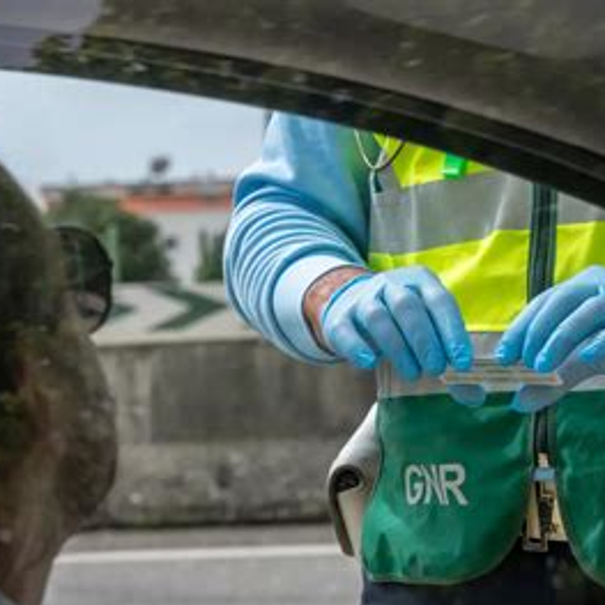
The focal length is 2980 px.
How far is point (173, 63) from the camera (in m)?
1.93
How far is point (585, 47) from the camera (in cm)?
196.4
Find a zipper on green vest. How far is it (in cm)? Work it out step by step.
Location: (541, 419)
Opposite edges: (541, 185), (541, 548)
Apparent span = 548 - 185 = 363 px
Physical span ≈ 28.5 cm
Distance = focal length × physical span / apparent span = 2980 × 28.5 / 363 = 234.0 cm
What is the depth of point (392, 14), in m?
1.94
